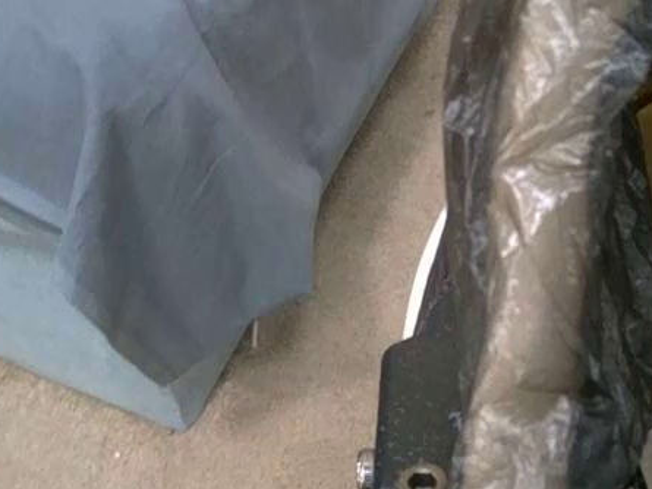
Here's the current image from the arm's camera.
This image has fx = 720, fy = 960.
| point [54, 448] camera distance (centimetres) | 64 |
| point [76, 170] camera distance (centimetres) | 43 |
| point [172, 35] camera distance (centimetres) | 44 |
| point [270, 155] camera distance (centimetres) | 50 |
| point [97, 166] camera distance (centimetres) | 42 |
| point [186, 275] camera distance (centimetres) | 48 |
